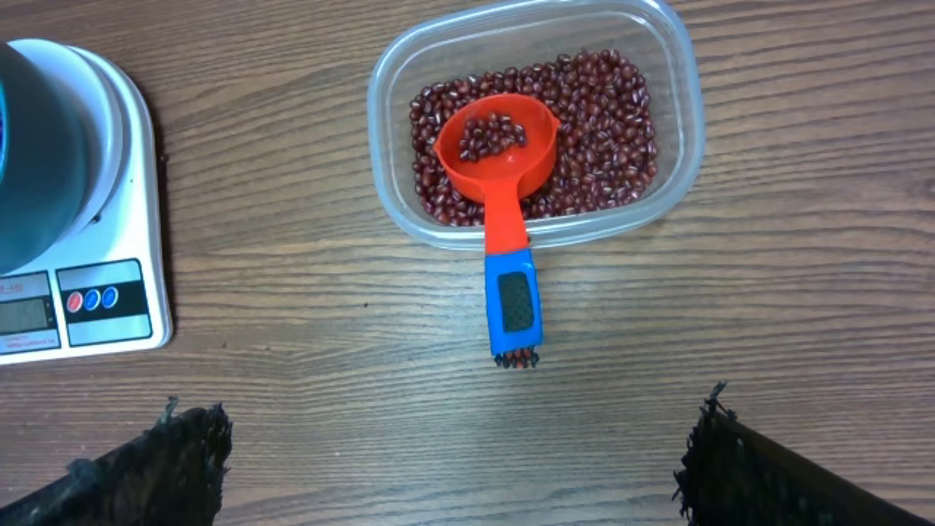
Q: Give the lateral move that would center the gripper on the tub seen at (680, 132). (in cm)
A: For the tub seen at (680, 132): 10.1 cm right.
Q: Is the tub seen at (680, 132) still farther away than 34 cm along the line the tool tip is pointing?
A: No
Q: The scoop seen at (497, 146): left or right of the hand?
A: Confirmed: right.
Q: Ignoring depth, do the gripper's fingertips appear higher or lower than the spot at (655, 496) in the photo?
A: In the photo, the gripper's fingertips appear higher than the spot at (655, 496).
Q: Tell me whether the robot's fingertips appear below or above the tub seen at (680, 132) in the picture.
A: The robot's fingertips appear below the tub seen at (680, 132) in the picture.
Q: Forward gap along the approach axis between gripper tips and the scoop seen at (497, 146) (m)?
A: 0.207 m.
